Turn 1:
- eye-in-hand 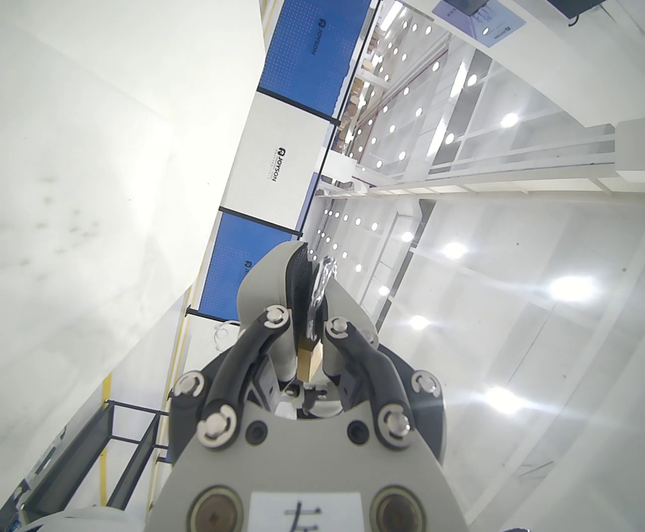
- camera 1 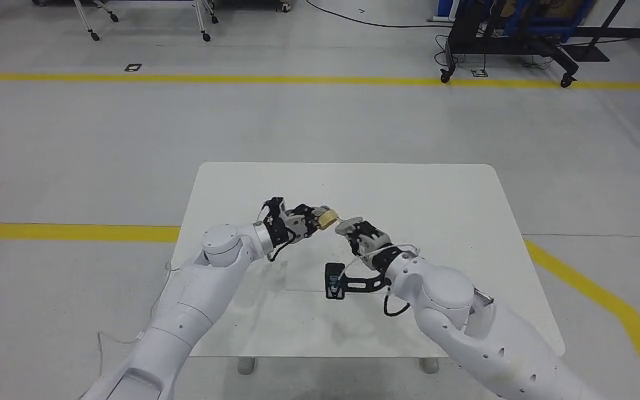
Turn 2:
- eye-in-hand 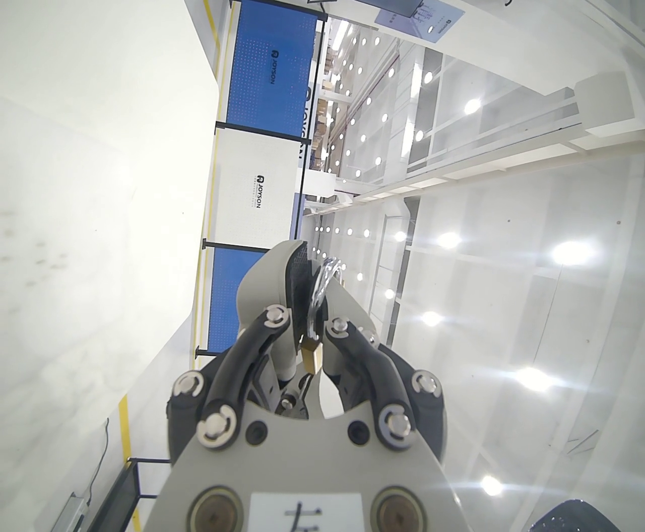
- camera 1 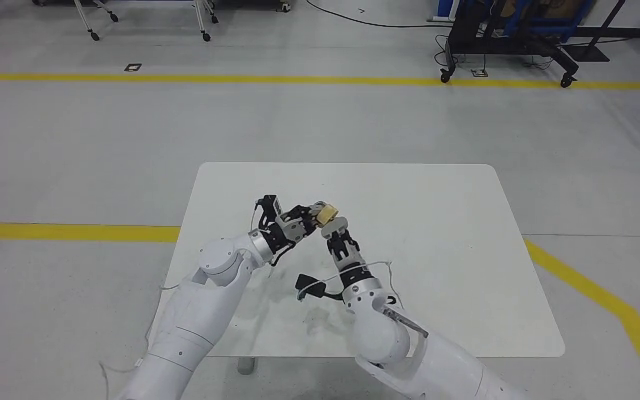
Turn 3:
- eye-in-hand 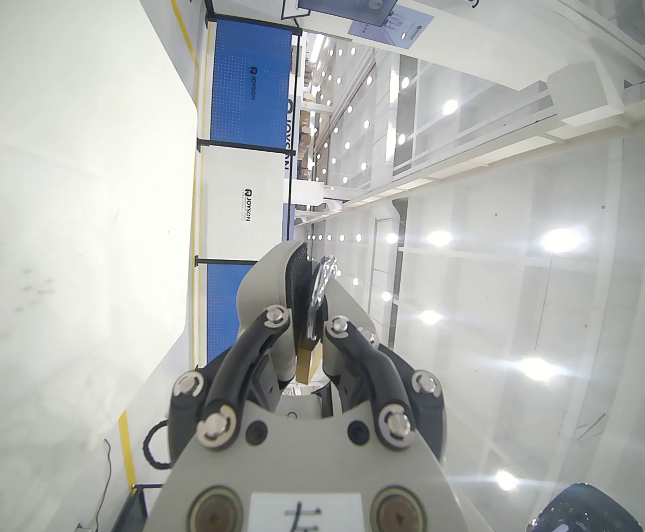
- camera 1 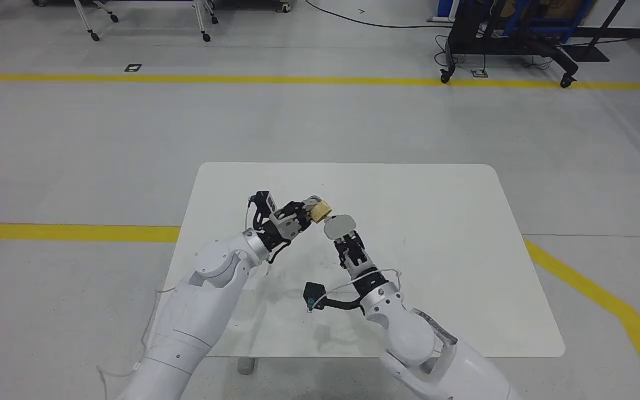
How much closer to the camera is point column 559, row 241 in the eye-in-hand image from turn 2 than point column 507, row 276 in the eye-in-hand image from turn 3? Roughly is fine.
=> 0.8 m
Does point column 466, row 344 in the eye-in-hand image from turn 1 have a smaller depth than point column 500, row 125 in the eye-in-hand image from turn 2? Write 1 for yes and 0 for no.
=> 0
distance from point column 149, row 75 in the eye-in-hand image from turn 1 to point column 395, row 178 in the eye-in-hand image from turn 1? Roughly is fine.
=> 9.5 m
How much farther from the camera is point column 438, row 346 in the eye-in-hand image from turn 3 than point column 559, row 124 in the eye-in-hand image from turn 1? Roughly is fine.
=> 2.6 m
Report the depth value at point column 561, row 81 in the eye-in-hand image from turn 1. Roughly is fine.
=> 2.2 m
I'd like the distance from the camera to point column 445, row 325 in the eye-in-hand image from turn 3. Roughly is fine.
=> 6.5 m
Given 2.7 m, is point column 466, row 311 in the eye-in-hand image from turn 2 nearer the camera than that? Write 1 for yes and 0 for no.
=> 0
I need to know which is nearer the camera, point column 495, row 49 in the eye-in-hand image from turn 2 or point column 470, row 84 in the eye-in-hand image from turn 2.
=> point column 495, row 49 in the eye-in-hand image from turn 2
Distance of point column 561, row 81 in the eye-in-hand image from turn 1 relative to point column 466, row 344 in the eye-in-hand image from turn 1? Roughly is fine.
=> 5.4 m
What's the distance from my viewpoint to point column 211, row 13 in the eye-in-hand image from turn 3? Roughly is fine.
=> 2.5 m
